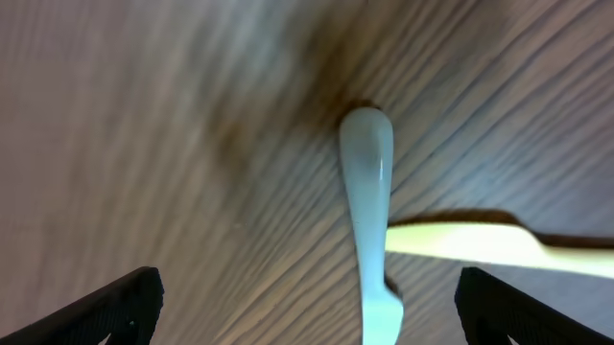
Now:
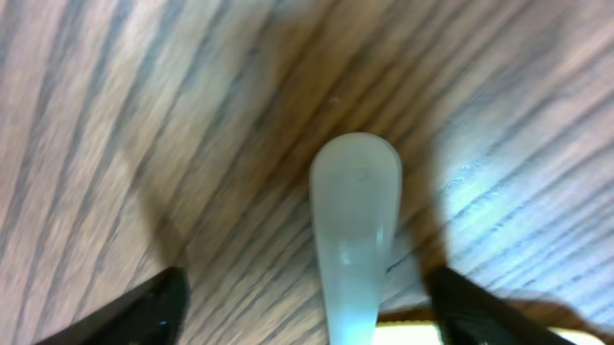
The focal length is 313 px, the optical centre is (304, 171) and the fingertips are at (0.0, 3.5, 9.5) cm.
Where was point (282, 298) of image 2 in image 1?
[318, 220]
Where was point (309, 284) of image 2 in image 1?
[339, 207]
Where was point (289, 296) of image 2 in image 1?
[323, 218]
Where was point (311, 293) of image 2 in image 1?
[340, 214]
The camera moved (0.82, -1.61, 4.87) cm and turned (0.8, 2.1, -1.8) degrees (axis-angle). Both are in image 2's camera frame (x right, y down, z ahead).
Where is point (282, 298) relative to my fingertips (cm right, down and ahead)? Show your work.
Same point in image 1: (318, 220)
Lens distortion: small
Without the rotation = (318, 220) rotated by (-0.8, -2.1, 1.8) degrees = (305, 225)
Parallax in y = 225 - 298 = -73 px
Pixels from centre = 225 - 171 = 54 px
Depth = (focal length * move down - pixels from centre * move ahead) / parallax = (313 * (-1.61) - 54 * 4.87) / (-73) = (-503.93 - 262.98) / (-73) = -766.91 / (-73) = 10.5 cm
Right of the camera = (x - centre x) * depth / focal length = (282 - 304) * 10.5 / 313 = -0.7 cm
Down from the camera = (y - centre y) * depth / focal length = (298 - 171) * 10.5 / 313 = 4.3 cm
From the fingertips = (right, down, depth) - fingertips = (-0.7, 4.3, 10.5) - (0.0, 3.5, 9.5) = (-0.7, 0.8, 1.0) cm
Between the fingers? maybe
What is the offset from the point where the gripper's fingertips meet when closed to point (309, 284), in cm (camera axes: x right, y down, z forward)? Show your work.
Same point in image 1: (339, 207)
Lens distortion: small
Without the rotation = (339, 207) rotated by (-0.8, -2.1, 1.8) degrees = (326, 212)
Parallax in y = 212 - 284 = -72 px
Pixels from centre = 212 - 171 = 41 px
Depth = (focal length * move down - pixels from centre * move ahead) / parallax = (313 * (-1.61) - 41 * 4.87) / (-72) = (-503.93 - 199.67) / (-72) = -703.6 / (-72) = 9.8 cm
Right of the camera = (x - centre x) * depth / focal length = (309 - 304) * 9.8 / 313 = 0.2 cm
Down from the camera = (y - centre y) * depth / focal length = (284 - 171) * 9.8 / 313 = 3.5 cm
From the fingertips = (right, down, depth) - fingertips = (0.2, 3.5, 9.8) - (0.0, 3.5, 9.5) = (0.2, 0.0, 0.3) cm
Between the fingers? yes
